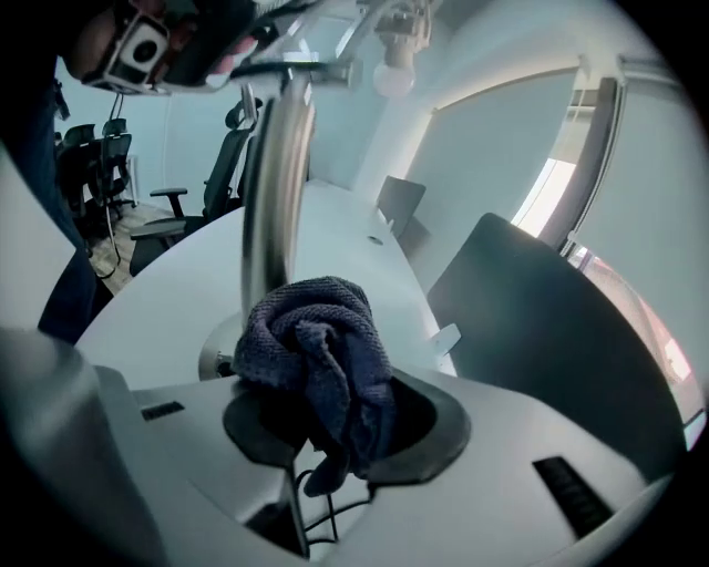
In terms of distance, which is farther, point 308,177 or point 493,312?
point 308,177

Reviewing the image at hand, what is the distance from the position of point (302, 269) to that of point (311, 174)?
1508 millimetres

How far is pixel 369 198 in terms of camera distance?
58.04 inches

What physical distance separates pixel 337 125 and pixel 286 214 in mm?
1715

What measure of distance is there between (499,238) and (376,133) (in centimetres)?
157.0

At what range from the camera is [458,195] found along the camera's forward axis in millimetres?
621

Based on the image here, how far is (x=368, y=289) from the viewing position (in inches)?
14.76

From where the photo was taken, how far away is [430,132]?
1.008 meters

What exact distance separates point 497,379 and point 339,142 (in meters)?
1.788

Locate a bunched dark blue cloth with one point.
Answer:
(321, 349)

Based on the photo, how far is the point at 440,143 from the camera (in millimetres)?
842

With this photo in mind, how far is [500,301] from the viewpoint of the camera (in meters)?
0.205

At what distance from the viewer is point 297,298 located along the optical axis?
3.08 inches

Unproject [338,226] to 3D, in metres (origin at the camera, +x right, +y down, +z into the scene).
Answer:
(-0.059, -0.202, 0.611)

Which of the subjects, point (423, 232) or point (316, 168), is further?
point (316, 168)

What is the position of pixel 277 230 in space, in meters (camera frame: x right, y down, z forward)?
(-0.042, -0.027, 0.086)

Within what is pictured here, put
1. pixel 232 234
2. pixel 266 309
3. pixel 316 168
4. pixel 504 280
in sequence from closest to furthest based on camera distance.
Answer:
pixel 266 309
pixel 504 280
pixel 232 234
pixel 316 168

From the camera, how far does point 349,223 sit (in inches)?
27.06
